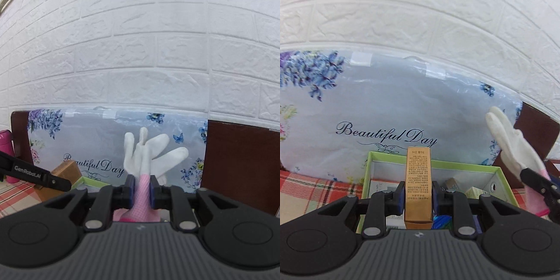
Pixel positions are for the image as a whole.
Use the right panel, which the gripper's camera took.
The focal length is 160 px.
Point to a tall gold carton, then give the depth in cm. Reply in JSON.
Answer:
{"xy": [418, 181], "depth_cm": 13.4}

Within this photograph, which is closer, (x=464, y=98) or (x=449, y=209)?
(x=449, y=209)

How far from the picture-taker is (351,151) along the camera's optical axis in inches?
10.65

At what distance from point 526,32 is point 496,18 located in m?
0.07

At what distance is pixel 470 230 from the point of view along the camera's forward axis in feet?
0.19

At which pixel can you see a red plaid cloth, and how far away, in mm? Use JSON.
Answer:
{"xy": [292, 194], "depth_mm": 235}

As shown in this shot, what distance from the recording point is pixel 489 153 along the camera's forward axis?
1.046ft

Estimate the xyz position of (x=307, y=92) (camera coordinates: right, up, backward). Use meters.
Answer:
(-0.172, 0.074, -0.195)

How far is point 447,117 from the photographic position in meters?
0.26

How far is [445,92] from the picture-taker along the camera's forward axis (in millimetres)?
233

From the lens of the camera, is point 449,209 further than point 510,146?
No

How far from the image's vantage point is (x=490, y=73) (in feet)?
0.80

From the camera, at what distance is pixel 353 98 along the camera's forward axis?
8.48 inches

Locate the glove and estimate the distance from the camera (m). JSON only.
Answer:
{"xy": [507, 140], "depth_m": 0.173}

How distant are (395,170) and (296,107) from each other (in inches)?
8.47

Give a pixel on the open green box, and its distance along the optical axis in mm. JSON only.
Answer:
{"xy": [505, 183], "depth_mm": 295}

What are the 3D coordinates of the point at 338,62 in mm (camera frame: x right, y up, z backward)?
(-114, 109, -183)

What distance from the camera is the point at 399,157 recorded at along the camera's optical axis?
0.28 m

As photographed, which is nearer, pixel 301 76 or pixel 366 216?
pixel 366 216

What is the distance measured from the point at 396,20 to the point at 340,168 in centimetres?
28.4

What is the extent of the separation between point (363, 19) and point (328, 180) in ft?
1.03
